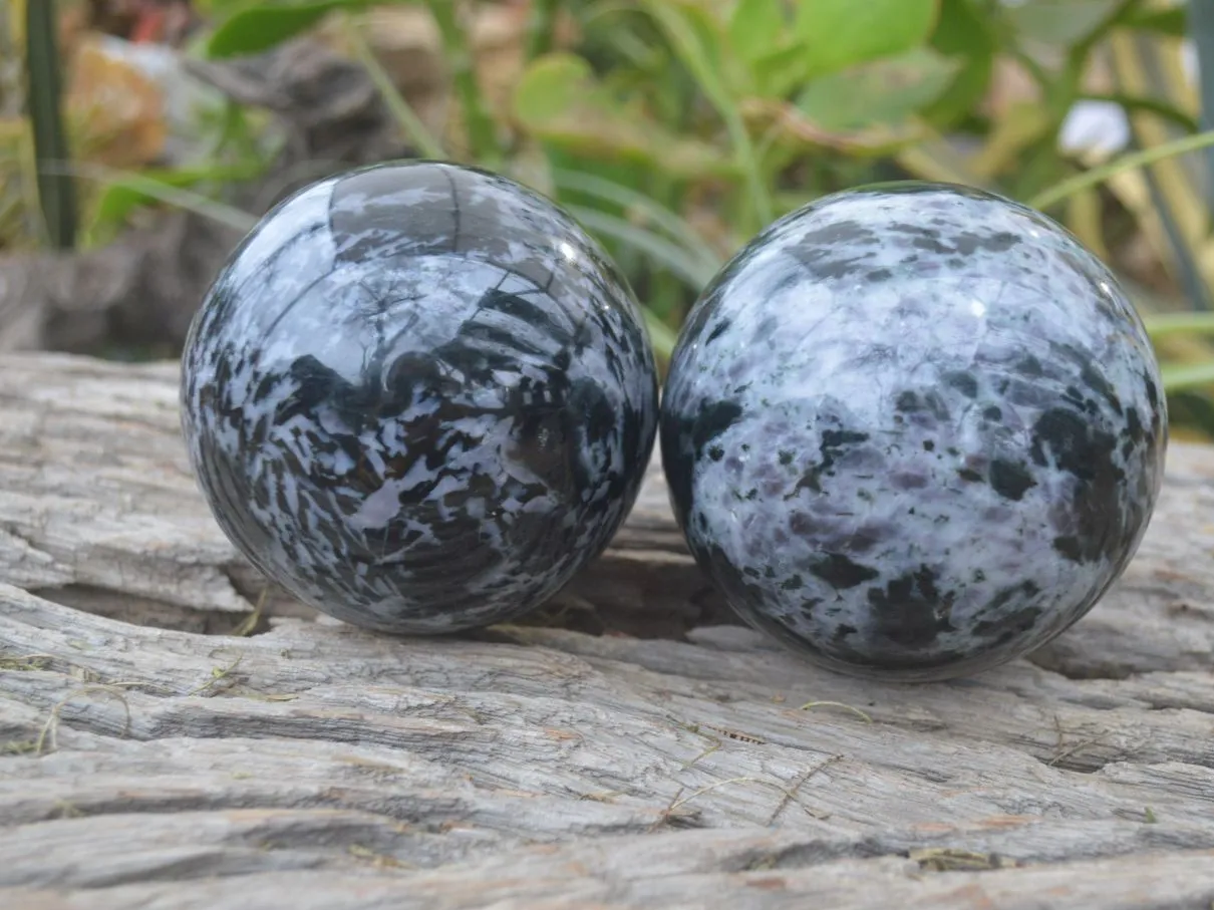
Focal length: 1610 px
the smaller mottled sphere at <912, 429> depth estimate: 20.5 centimetres.
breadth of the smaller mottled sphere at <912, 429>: 6.5 centimetres.
